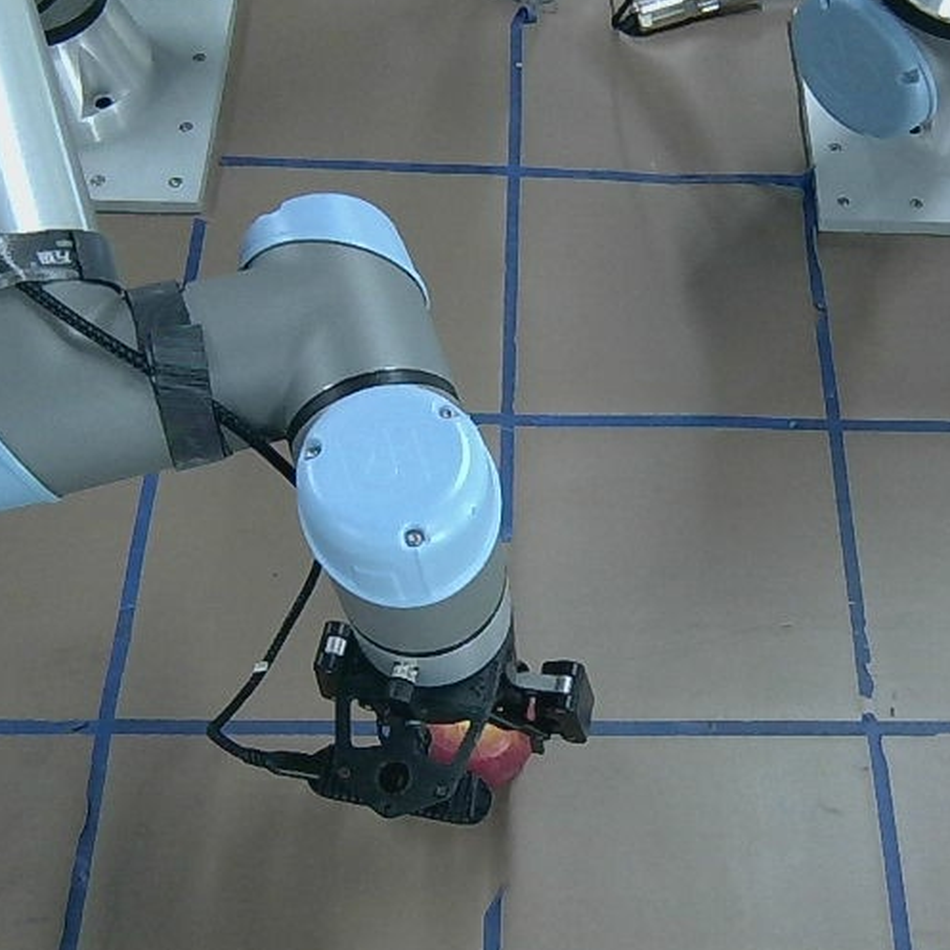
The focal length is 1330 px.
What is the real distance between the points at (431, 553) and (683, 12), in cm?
82.9
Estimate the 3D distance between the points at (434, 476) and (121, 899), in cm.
43.9
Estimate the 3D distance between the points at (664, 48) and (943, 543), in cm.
51.6
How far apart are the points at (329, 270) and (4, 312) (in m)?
0.129
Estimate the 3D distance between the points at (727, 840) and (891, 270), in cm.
48.4
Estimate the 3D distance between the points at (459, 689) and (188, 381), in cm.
18.9
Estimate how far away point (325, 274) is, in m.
0.559
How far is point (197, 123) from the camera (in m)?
1.086
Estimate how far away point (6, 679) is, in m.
0.857
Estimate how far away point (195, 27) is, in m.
1.141
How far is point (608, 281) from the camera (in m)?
1.040
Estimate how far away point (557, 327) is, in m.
1.009
